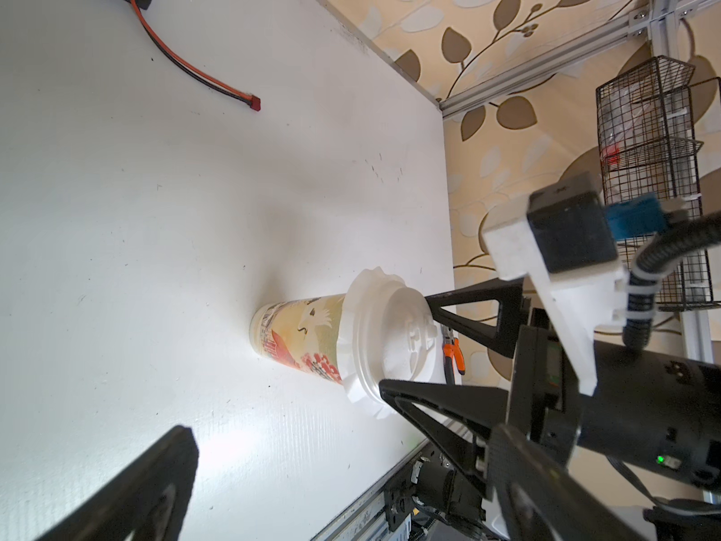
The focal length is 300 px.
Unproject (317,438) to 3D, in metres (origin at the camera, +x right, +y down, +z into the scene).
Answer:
(-0.057, 0.205, 0.393)

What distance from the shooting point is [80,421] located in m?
0.21

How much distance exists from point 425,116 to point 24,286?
0.72 metres

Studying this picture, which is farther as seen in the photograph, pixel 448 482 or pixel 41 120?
pixel 448 482

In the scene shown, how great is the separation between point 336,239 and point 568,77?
64.3 cm

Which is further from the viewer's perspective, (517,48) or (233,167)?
(517,48)

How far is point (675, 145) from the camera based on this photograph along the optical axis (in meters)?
0.53

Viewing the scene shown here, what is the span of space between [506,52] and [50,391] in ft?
2.86

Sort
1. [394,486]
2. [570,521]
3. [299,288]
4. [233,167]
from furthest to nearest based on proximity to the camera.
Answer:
1. [394,486]
2. [299,288]
3. [233,167]
4. [570,521]

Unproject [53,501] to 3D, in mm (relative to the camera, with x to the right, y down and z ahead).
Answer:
(-217, 152, 201)

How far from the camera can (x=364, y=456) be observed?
46.2 centimetres

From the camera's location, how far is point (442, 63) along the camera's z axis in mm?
660

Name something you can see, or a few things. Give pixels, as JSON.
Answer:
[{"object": "stiff white lid", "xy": [394, 337]}, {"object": "red-black wire", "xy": [202, 77]}, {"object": "leak-proof paper", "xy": [368, 281]}]

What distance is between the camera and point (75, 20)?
225 millimetres

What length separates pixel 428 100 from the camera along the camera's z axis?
719 mm

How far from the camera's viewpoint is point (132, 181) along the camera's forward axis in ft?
0.82

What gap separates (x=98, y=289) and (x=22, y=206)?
70 mm

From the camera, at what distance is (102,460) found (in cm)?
22.3
